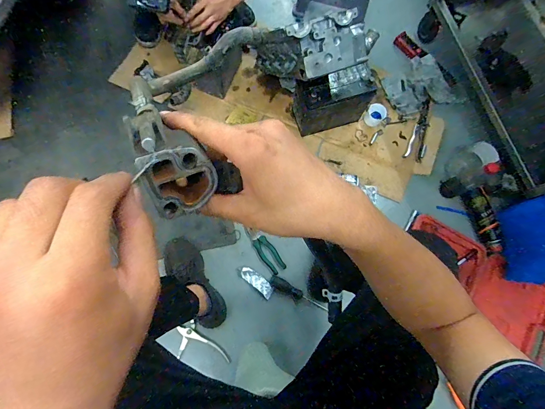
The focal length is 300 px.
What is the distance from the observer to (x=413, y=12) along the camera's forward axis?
122.4cm

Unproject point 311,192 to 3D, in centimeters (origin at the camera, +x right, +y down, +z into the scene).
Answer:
(2.9, -0.9, 22.4)

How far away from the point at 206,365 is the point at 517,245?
1091 millimetres

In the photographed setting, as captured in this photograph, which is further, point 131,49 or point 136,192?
point 131,49

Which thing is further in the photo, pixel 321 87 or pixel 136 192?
pixel 321 87

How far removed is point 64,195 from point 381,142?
109.5 centimetres

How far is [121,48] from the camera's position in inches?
43.93

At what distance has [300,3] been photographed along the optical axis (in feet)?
3.978

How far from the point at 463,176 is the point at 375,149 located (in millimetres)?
341

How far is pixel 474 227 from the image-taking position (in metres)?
1.047

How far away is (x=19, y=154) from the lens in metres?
1.081

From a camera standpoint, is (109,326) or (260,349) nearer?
(109,326)

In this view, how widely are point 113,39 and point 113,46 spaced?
25 millimetres

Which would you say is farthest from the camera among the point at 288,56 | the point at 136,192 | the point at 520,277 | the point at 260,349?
the point at 520,277

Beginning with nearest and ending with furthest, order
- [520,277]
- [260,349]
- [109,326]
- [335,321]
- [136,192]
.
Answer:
[109,326]
[136,192]
[335,321]
[260,349]
[520,277]

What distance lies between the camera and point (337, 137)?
1095 mm

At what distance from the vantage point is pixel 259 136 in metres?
0.212

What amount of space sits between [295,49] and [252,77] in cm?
39.3

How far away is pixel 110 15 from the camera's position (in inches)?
41.85

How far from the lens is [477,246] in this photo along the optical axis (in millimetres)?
1000

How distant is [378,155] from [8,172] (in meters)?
1.332

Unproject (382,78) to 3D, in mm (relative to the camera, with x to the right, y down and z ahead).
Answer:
(413, -472, 1120)

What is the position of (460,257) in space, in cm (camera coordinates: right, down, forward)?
(65.7, 18.6, 104.4)
